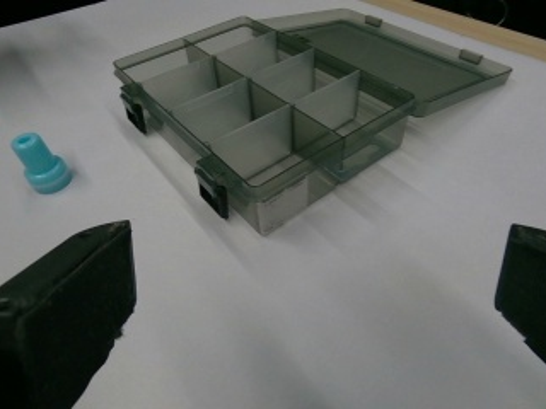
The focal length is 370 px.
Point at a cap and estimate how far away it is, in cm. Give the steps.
Position in the image: (41, 162)
Opposite edges: (26, 176), (50, 152)
Span in the image = sqrt((50 - 26)^2 + (176 - 152)^2) = 34 px
Physical span: about 2.3 cm
Distance from the camera = focal length * physical span / span in the image = 370 * 2.3 / 34 = 25.0 cm
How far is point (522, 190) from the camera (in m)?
0.232
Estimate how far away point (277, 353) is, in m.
0.172
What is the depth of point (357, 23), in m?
0.407
